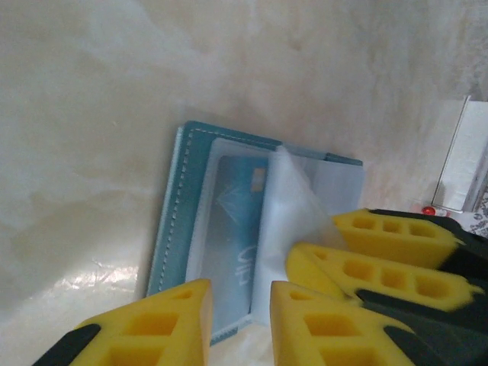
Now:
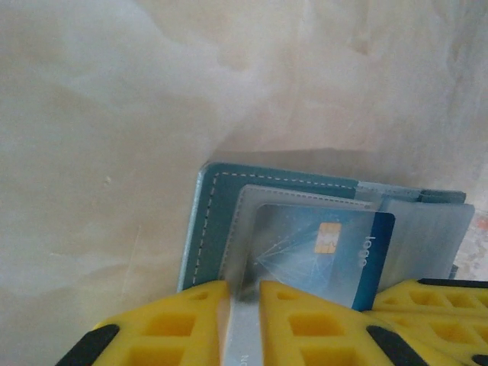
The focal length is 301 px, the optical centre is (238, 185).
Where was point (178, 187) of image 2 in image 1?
[162, 136]
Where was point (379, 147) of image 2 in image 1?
[315, 125]
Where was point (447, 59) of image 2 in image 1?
[366, 61]
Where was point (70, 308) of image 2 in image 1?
[83, 220]
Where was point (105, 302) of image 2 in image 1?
[108, 220]
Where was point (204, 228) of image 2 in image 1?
[181, 169]
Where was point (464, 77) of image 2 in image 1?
[382, 76]
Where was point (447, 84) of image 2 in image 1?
[368, 80]
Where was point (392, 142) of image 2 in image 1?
[326, 122]
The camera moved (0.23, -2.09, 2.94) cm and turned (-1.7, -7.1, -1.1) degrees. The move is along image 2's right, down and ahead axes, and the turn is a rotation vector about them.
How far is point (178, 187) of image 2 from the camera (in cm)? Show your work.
Same point in image 1: (162, 136)
Lens distortion: small
Corrected for the turn = (162, 136) rotated by (1.7, 7.1, 1.1) degrees = (201, 127)
Parallax in y = 127 - 187 = -60 px
Pixels from centre = 127 - 185 = -58 px
Depth = (focal length × move down - pixels from centre × move ahead) / parallax = (301 × (-2.09) - (-58) × 2.94) / (-60) = (-629.09 - (-170.52)) / (-60) = -458.57 / (-60) = 7.6 cm
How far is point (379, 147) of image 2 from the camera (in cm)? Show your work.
Same point in image 1: (315, 125)
Lens distortion: small
Corrected for the turn = (315, 125) rotated by (1.7, 7.1, 1.1) degrees = (358, 115)
Parallax in y = 115 - 147 = -32 px
Pixels from centre = 115 - 185 = -70 px
Depth = (focal length × move down - pixels from centre × move ahead) / parallax = (301 × (-2.09) - (-70) × 2.94) / (-32) = (-629.09 - (-205.8)) / (-32) = -423.29 / (-32) = 13.2 cm
